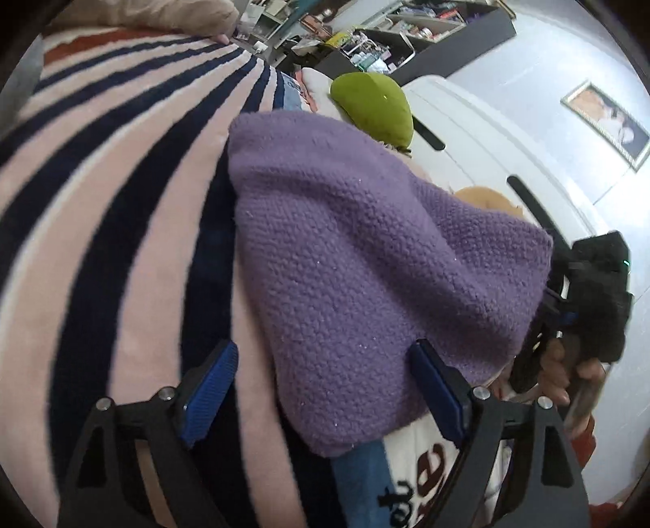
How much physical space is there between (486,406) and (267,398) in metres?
0.110

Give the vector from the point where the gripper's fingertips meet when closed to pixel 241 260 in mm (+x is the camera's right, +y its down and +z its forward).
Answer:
(-58, -45, 36)

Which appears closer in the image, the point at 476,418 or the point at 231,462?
the point at 476,418

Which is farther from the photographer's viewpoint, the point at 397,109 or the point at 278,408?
the point at 397,109

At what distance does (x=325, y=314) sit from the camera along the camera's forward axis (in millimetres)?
117

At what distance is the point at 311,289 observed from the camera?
0.394 feet

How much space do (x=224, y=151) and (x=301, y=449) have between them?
10.68 inches

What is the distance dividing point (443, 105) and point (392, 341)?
126.5 centimetres

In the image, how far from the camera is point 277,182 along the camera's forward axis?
5.48 inches

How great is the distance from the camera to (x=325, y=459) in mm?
125

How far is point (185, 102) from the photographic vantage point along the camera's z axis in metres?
0.221

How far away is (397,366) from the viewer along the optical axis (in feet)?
0.381

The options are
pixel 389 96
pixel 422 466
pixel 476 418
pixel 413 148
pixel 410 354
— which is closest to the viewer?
pixel 476 418

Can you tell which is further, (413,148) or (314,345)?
(413,148)

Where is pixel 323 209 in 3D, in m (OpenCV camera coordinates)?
(-0.001, -0.035, 0.131)

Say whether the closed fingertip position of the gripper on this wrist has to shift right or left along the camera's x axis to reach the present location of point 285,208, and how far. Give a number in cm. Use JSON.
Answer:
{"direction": "left", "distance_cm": 2.2}

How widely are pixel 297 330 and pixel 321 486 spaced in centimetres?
10.1

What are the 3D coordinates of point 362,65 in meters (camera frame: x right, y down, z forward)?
(0.203, -1.160, 0.999)

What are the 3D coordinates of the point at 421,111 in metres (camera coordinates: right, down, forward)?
(0.472, -0.806, 0.962)

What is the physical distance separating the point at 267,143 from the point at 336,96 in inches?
28.60

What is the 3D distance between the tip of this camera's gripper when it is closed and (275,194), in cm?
8.7

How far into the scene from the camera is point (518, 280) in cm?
12.5

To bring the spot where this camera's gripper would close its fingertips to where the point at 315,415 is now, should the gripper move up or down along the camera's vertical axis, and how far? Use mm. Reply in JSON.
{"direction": "down", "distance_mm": 32}

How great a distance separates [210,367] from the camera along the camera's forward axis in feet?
0.290

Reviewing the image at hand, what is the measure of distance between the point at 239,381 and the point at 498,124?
117.6cm

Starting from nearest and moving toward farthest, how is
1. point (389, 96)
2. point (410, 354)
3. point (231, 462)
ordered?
point (231, 462) < point (410, 354) < point (389, 96)

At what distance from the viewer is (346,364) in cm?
11.1
